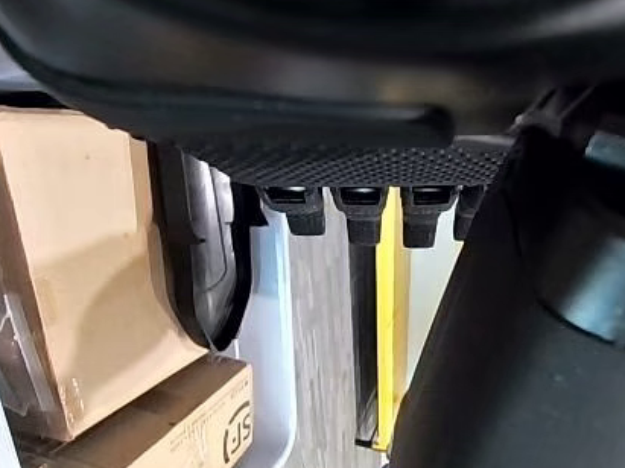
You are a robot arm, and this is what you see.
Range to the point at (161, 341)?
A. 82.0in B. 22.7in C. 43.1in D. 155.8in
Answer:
B. 22.7in
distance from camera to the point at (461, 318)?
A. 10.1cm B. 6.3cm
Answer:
B. 6.3cm
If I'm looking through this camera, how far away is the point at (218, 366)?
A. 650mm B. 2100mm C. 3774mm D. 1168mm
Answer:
A. 650mm
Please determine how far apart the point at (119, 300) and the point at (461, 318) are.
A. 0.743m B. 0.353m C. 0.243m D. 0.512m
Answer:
D. 0.512m
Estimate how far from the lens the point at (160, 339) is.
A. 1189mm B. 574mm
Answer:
B. 574mm
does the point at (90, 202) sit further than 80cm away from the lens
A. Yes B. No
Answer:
B. No
